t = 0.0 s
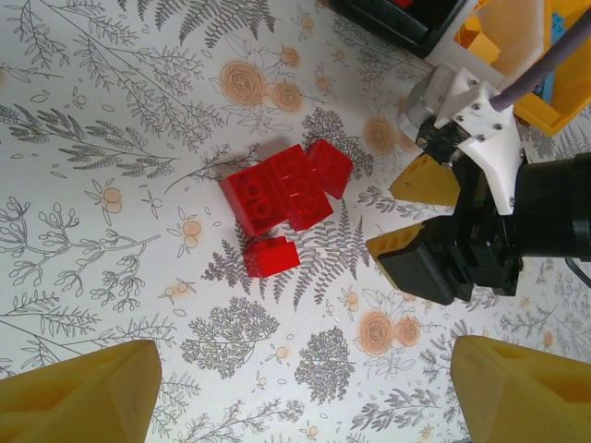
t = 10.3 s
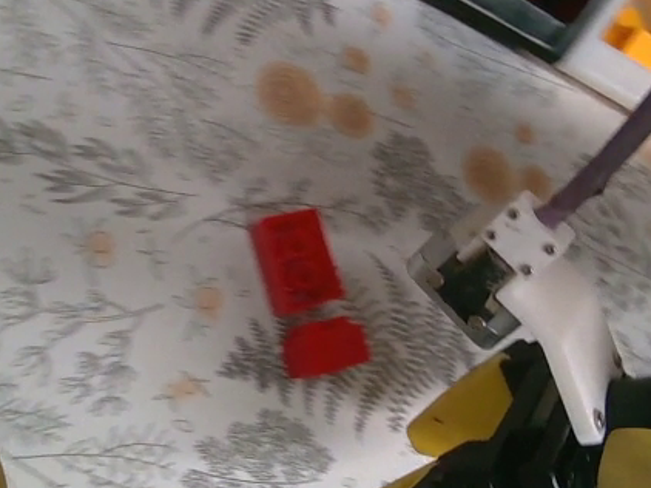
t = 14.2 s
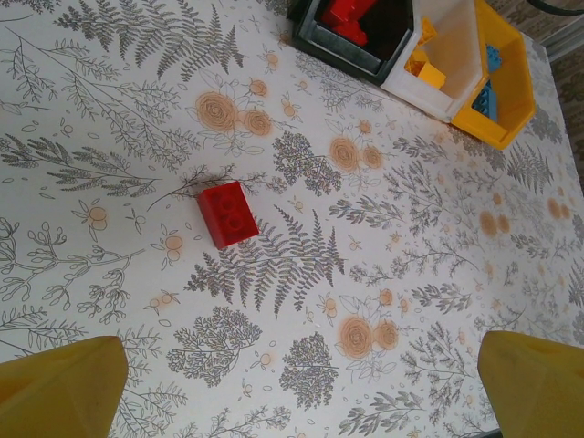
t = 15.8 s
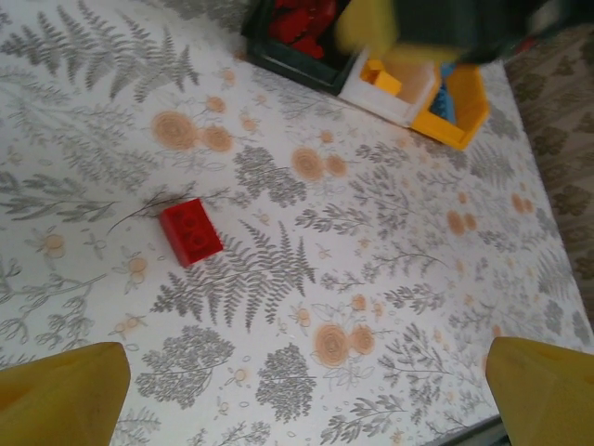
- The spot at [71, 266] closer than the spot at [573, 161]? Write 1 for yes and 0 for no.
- 1
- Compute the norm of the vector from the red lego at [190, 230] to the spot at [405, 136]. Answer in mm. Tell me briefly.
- Roughly 368 mm.
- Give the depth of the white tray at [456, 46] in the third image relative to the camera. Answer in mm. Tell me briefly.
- Estimated at 478 mm.
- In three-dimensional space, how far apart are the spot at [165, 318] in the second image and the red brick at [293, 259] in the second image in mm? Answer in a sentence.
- The distance is about 68 mm.
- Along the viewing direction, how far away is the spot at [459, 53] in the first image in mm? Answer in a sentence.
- I'd estimate 377 mm.
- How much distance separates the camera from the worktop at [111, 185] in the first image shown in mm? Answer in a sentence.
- Its depth is about 244 mm.
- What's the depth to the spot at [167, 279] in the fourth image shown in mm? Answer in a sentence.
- I'd say 290 mm.
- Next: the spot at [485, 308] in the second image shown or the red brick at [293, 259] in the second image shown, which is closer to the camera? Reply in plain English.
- The spot at [485, 308] in the second image shown, by the look of it.
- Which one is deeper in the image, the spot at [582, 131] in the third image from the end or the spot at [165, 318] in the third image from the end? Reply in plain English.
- Probably the spot at [582, 131] in the third image from the end.
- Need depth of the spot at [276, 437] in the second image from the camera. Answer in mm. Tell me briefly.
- 294 mm from the camera.
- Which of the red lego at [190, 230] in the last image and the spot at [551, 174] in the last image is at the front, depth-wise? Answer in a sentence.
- That would be the red lego at [190, 230] in the last image.
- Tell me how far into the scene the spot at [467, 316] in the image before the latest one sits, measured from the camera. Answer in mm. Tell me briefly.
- Estimated at 437 mm.
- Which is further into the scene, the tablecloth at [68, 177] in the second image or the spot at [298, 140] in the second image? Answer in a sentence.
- The spot at [298, 140] in the second image is the farther one.
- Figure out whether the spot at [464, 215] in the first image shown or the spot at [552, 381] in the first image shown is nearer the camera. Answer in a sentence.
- That would be the spot at [552, 381] in the first image shown.
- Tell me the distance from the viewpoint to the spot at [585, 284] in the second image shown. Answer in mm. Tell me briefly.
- 204 mm.
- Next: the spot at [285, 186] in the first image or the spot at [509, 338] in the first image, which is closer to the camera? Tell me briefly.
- Should be the spot at [285, 186] in the first image.
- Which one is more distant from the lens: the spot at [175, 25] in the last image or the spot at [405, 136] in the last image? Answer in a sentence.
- The spot at [405, 136] in the last image, it's more distant.
